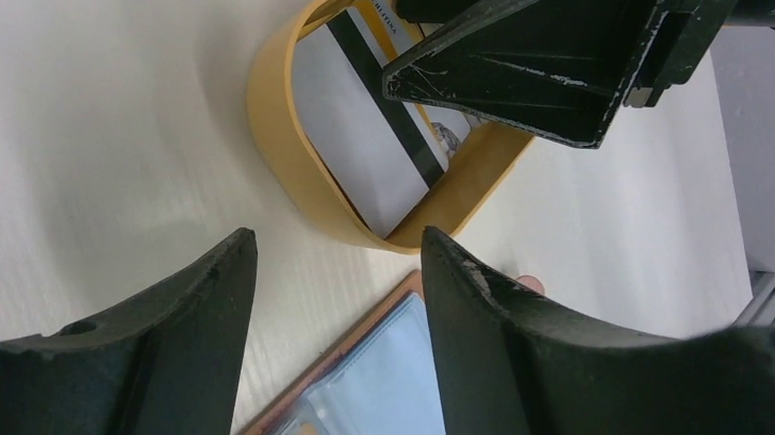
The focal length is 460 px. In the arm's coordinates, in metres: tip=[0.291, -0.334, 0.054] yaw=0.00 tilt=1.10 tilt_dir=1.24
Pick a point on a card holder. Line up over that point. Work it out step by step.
Card holder: at (385, 372)
Going straight down, the gripper lands at: (279, 238)
Error right in the image ≈ 0.049 m
Error up in the image ≈ -0.059 m
Image right, in the arm's axes = (cos(yaw), sin(yaw)) = (cos(0.00), sin(0.00)) = (1.000, 0.000)
Image up, in the arm's axes = (-sin(yaw), cos(yaw)) = (0.000, 1.000)
Move = error right * image right + error up * image up = 0.049 * (1.000, 0.000) + (-0.059) * (0.000, 1.000) = (0.049, -0.059) m
New position = tip + move = (0.291, -0.334) + (0.049, -0.059) = (0.340, -0.393) m
Distance to move = sqrt(0.049^2 + (-0.059)^2) = 0.077 m
Lined up to begin with (within 0.02 m)? 0.077 >= 0.02, so no
